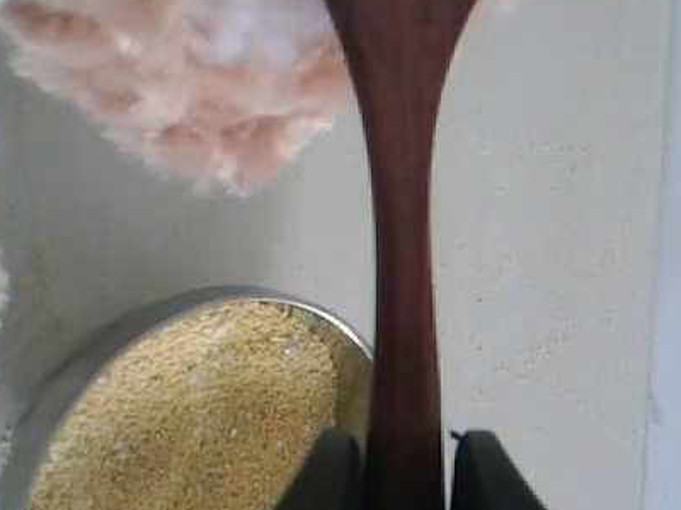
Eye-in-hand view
Seen from the camera, pixel (x=74, y=206) lies at a depth of 0.30 m.
Comparing pixel (x=123, y=371) with pixel (x=131, y=264), the nearer to the camera is pixel (x=123, y=371).
The distance between the lens and pixel (x=309, y=160) is 0.35 m.
Measured point to point, pixel (x=131, y=264) and pixel (x=309, y=160) are 0.09 m apart.
Of the two, pixel (x=383, y=181) and pixel (x=596, y=245), the one nearest the camera is pixel (x=383, y=181).
